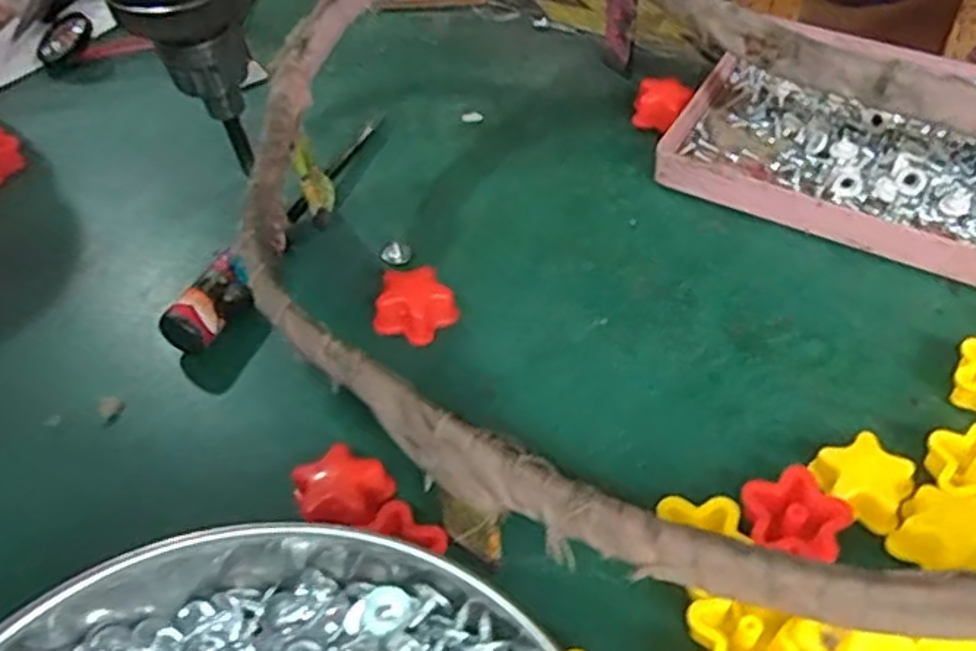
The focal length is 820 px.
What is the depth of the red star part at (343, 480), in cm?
21.9
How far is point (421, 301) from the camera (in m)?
0.255
